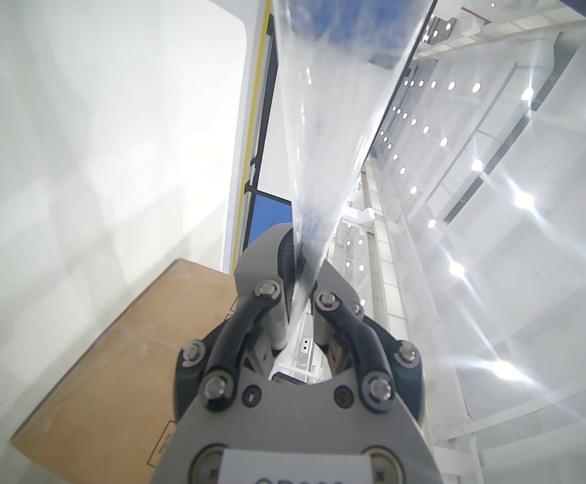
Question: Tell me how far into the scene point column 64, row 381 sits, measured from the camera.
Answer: Somewhere near 17 cm.

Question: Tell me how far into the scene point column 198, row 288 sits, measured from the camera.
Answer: Somewhere near 27 cm.

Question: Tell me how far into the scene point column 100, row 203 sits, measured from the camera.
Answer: Somewhere near 16 cm.

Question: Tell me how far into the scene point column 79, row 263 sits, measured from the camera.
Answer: Somewhere near 16 cm.

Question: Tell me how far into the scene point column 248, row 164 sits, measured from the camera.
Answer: Somewhere near 234 cm.

